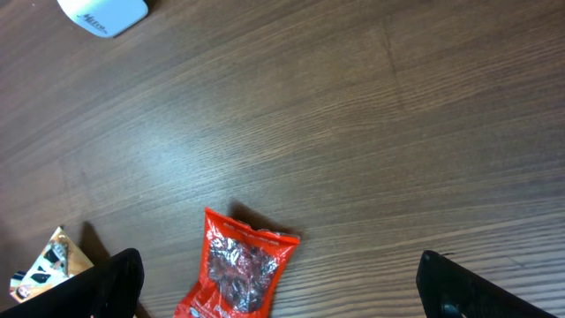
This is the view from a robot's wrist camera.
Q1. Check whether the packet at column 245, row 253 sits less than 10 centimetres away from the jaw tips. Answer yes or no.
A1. No

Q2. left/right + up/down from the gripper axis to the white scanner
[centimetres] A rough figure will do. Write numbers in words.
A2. Twenty-three centimetres left; eight centimetres up

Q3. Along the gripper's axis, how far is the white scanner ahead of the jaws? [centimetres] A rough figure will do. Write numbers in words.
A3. Thirty-three centimetres

